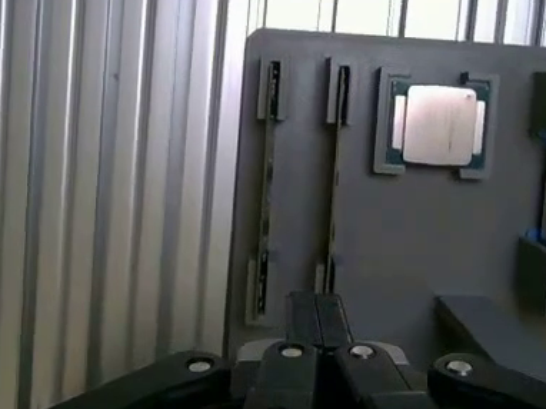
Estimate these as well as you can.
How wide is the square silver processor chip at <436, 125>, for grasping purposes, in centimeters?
~4.7cm

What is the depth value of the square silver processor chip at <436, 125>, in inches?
~11.9in

